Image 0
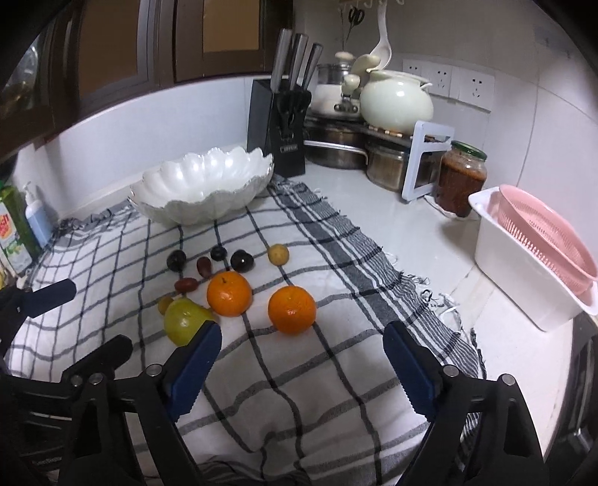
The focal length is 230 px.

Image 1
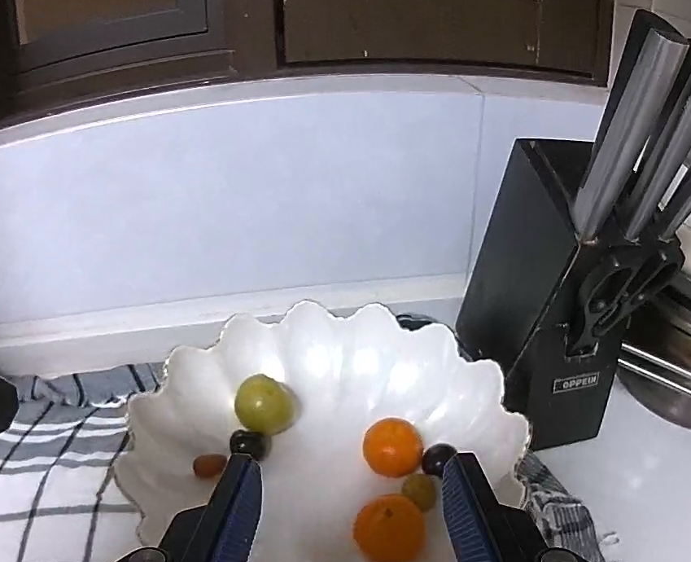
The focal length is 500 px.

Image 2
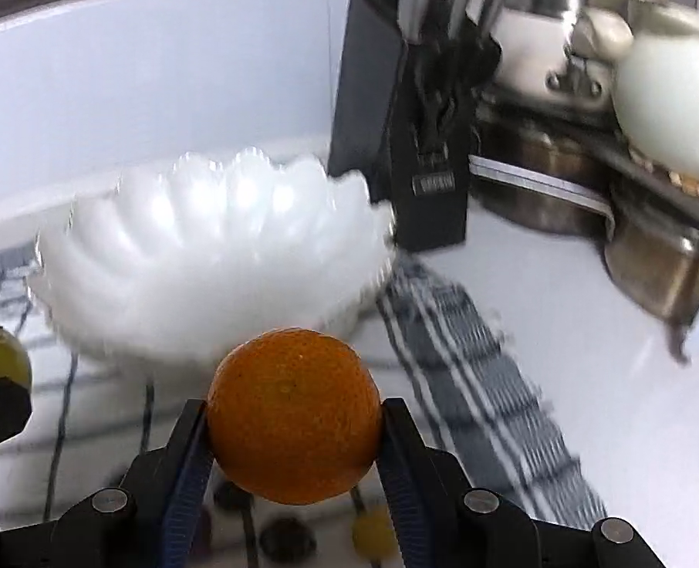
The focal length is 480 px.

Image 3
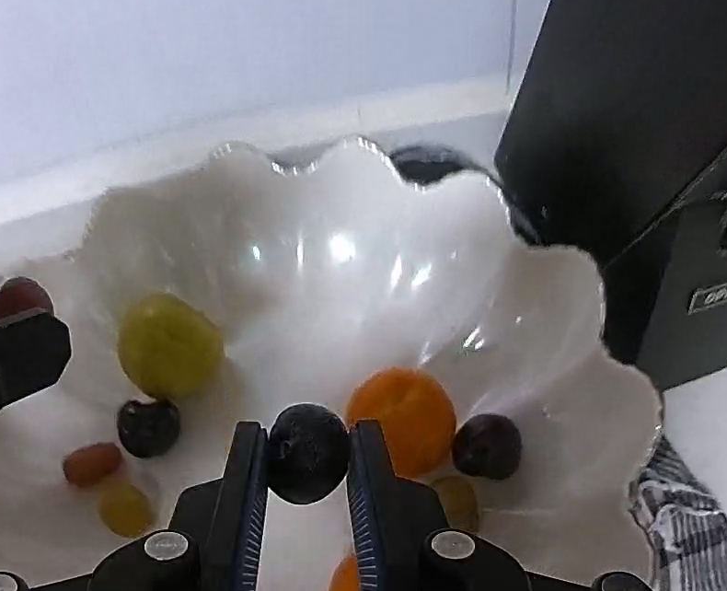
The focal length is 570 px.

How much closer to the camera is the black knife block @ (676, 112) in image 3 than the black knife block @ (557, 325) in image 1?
17.9 cm

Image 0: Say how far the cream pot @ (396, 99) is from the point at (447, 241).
27.0 cm

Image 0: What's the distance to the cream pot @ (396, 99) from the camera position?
32.2 cm

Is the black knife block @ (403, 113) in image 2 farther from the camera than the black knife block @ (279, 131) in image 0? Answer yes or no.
no

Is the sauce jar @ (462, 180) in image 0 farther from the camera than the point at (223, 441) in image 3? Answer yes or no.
yes

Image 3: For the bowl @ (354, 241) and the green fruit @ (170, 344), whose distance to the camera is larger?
the bowl

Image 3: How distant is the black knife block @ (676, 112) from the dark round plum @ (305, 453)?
14.5 cm

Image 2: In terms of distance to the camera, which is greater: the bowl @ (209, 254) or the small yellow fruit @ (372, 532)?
the bowl

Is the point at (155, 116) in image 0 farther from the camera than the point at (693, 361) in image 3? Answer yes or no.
yes

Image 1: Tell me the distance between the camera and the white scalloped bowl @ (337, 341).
43.6 cm

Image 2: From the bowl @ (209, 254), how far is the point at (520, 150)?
31.6 cm

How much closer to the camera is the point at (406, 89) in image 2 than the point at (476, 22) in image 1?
10.5 cm

